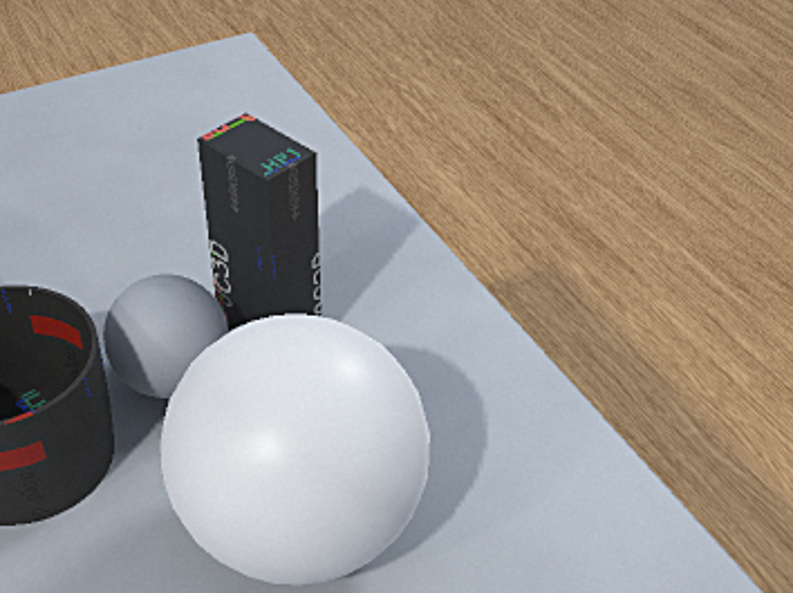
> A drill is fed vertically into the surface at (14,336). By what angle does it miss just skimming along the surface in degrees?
About 2 degrees
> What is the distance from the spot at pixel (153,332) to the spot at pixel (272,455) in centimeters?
About 8.9 centimeters
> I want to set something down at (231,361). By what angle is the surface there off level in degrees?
About 24 degrees
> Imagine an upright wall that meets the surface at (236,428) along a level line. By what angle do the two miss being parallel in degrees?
About 53 degrees
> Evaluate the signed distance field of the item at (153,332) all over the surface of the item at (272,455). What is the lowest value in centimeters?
About 2.2 centimeters
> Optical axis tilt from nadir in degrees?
About 49 degrees
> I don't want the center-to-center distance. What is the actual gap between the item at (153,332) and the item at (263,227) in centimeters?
About 0.7 centimeters
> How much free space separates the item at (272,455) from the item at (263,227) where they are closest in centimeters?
About 3.0 centimeters
